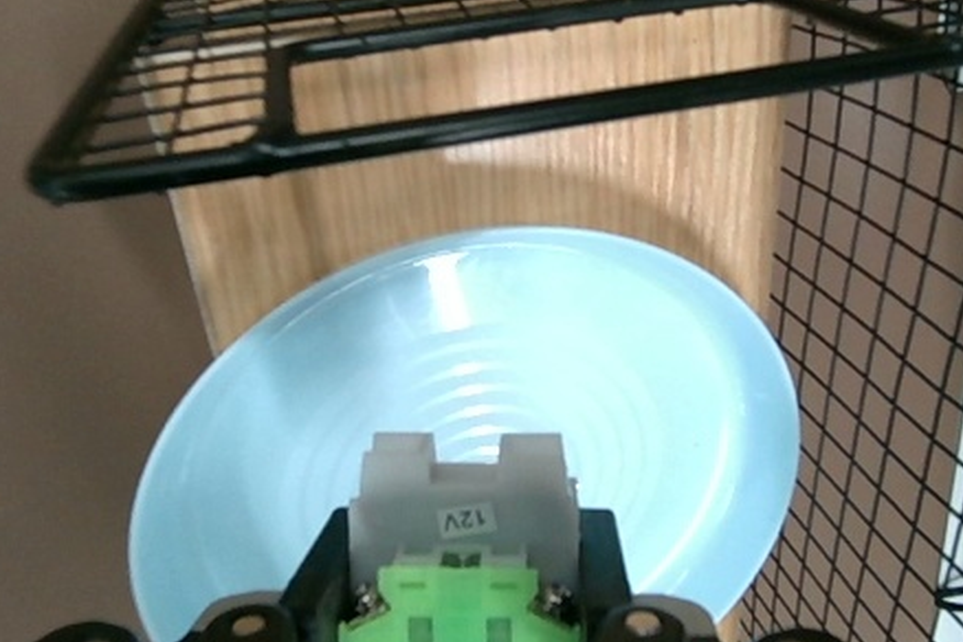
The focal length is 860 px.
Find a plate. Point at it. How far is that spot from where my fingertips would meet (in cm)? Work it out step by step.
Where the fingertips would meet: pixel (470, 586), depth ~ 16.4 cm
Plate: pixel (465, 337), depth ~ 21.9 cm
Ahead = object depth - fingertip depth = 21.9 - 16.4 = 5.5 cm
Right of the fingertips ~ -0.5 cm
Down from the fingertips ~ -4.3 cm
Straight-line distance = sqrt(ahead**2 + right**2 + down**2) = sqrt(5.5**2 + (-0.5)**2 + (-4.3)**2) = 7.0 cm
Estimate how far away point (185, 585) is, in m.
0.222
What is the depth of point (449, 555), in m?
0.134
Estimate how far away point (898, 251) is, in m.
0.465
